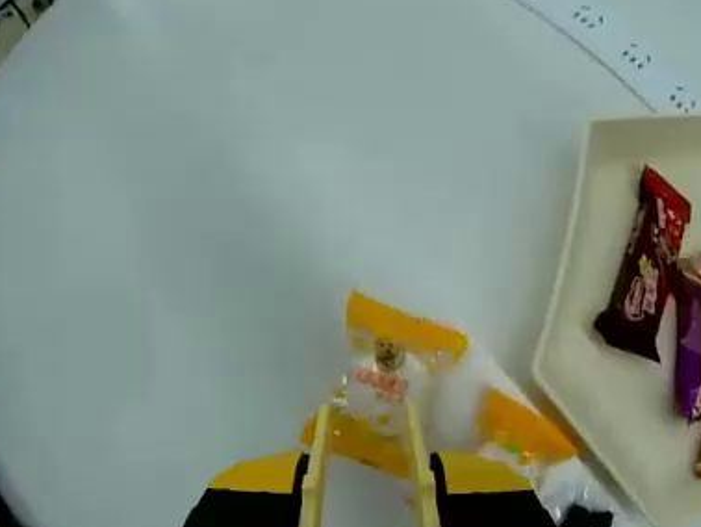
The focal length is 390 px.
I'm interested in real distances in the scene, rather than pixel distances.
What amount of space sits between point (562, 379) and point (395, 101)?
0.529 feet

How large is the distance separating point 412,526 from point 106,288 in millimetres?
211

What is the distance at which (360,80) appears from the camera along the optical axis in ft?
0.662

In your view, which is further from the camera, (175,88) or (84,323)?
(175,88)

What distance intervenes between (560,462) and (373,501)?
8.9cm

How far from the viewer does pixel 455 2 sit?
0.675 ft

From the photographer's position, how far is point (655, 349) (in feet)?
0.432

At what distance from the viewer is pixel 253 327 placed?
183 mm

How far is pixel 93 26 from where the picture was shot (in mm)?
272

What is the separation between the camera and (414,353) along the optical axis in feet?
0.512

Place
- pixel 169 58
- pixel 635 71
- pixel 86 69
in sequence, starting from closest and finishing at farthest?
1. pixel 635 71
2. pixel 169 58
3. pixel 86 69

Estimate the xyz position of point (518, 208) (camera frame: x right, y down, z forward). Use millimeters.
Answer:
(80, -26, 174)

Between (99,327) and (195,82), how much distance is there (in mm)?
165

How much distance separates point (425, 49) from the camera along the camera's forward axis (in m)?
0.200

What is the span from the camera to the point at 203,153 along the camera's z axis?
0.684ft

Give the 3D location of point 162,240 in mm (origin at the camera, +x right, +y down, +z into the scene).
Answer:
(-105, -13, 201)

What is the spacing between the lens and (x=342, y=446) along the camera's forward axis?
0.503ft

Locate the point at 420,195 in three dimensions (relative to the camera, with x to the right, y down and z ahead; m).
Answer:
(0.033, -0.032, 0.183)

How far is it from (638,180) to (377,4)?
0.621 feet

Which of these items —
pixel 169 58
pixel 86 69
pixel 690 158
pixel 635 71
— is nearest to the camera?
pixel 690 158

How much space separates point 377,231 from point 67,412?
8.93 inches

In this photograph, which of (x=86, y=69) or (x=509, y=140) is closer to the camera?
(x=509, y=140)
